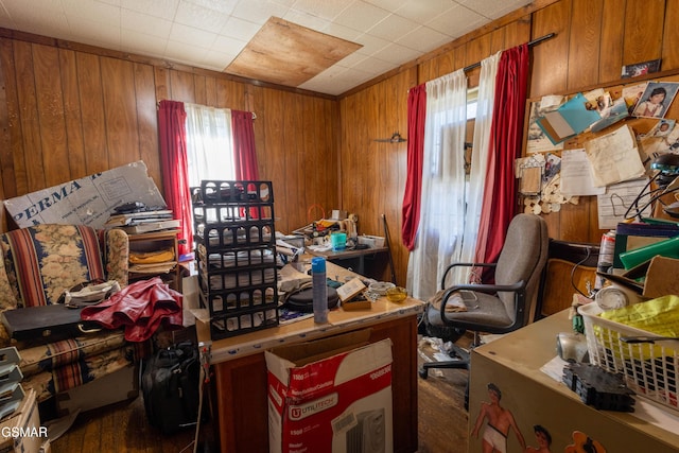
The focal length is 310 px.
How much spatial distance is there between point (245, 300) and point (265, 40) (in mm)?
2326

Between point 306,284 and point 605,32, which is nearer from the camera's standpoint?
point 306,284

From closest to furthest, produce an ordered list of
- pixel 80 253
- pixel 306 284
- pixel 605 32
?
pixel 306 284, pixel 605 32, pixel 80 253

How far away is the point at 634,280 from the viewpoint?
2.82 feet

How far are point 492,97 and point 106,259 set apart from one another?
321 centimetres

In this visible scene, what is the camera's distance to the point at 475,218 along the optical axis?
8.22ft

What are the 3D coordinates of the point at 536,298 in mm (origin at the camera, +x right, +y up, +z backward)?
(1283, -470, -2002)

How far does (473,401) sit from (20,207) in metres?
3.33

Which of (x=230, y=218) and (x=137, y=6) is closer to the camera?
(x=230, y=218)

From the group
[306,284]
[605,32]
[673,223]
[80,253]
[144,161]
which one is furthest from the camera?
[144,161]

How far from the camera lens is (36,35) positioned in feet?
8.04

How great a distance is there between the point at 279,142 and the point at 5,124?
7.56ft

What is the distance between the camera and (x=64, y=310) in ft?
5.86

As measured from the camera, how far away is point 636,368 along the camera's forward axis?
706 mm

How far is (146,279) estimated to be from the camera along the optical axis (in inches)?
102

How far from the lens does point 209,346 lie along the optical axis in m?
1.02

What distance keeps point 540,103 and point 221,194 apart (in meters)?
2.20

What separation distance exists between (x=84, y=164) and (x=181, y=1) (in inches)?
65.6

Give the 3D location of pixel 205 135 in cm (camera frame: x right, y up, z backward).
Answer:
(-139, 95, -319)

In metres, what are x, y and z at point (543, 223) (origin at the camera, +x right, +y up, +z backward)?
(1.19, 0.02, -1.79)

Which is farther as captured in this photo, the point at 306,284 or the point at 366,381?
the point at 306,284

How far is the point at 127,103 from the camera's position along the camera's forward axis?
2836 millimetres

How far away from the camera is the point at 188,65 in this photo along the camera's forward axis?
306 centimetres
